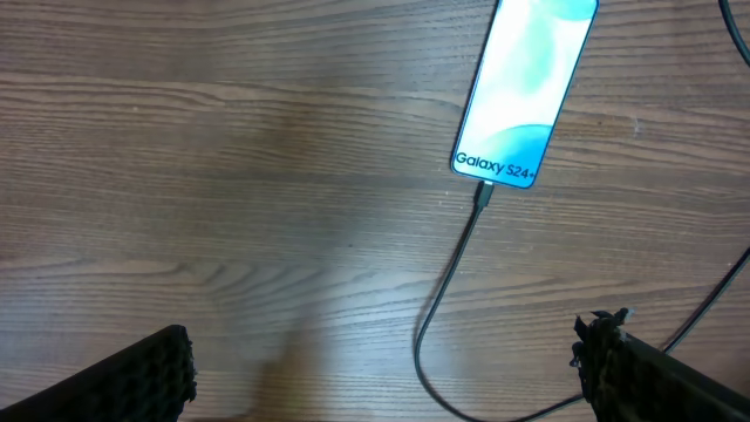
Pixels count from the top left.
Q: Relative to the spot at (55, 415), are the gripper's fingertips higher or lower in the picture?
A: higher
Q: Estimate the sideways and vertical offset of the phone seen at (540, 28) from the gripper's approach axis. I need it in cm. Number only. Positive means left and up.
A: [-13, 7]
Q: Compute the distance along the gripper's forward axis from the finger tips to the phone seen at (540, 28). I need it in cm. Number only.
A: 26
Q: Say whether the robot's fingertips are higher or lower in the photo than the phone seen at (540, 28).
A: lower
